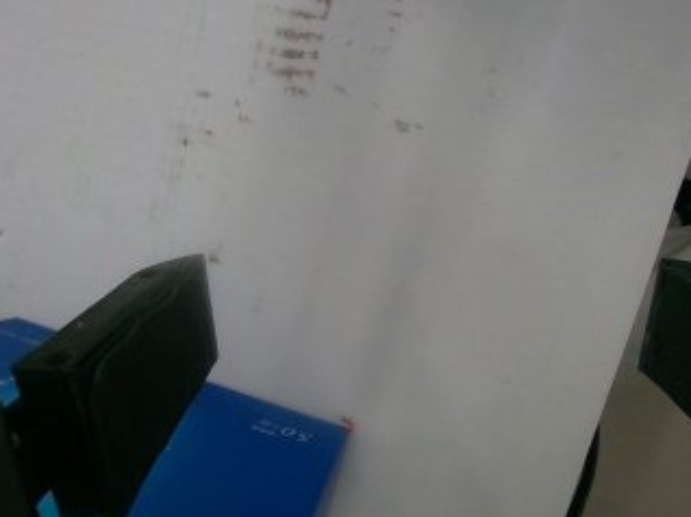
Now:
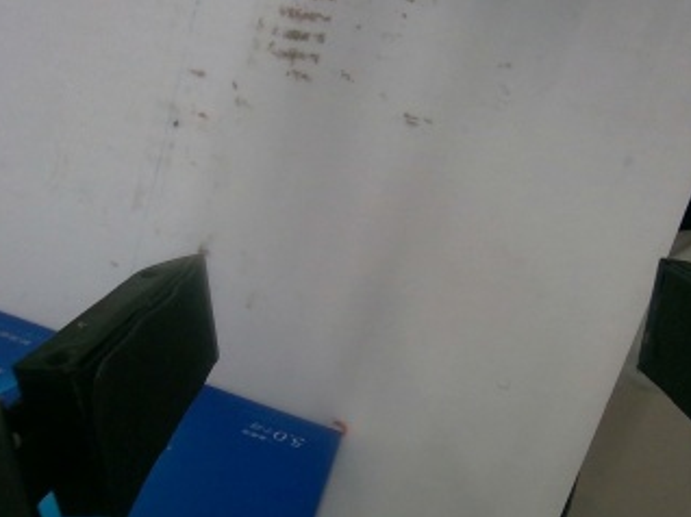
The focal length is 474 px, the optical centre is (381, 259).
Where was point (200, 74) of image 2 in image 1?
[206, 95]
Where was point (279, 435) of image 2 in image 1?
[287, 431]
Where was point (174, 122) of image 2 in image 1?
[184, 141]
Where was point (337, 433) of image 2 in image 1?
[345, 430]
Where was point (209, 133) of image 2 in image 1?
[215, 149]
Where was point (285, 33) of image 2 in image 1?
[282, 52]
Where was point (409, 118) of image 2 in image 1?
[401, 125]
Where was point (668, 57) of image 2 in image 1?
[649, 53]
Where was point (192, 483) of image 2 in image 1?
[203, 474]
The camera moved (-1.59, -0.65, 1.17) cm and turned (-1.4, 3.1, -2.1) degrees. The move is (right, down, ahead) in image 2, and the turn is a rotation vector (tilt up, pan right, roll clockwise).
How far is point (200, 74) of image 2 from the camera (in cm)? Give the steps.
Match in image 1: (206, 95)
Lens distortion: small
With the camera's turn undone = (206, 95) rotated by (1.4, -3.1, 2.1) degrees = (181, 71)
Parallax in x = 181 - 200 = -19 px
Pixels from centre = 181 - 381 = -200 px
Depth = (focal length · move right - pixels from centre · move ahead) / parallax = (474 · (-1.59) - (-200) · 1.17) / (-19) = (-753.66 - (-234)) / (-19) = -519.66 / (-19) = 27.4 cm
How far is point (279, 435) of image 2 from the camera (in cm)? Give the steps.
Match in image 1: (287, 431)
Lens distortion: small
With the camera's turn undone = (287, 431) rotated by (1.4, -3.1, 2.1) degrees = (255, 416)
Parallax in x = 255 - 279 = -24 px
Pixels from centre = 255 - 381 = -126 px
Depth = (focal length · move right - pixels from centre · move ahead) / parallax = (474 · (-1.59) - (-126) · 1.17) / (-24) = (-753.66 - (-147.42)) / (-24) = -606.24 / (-24) = 25.3 cm
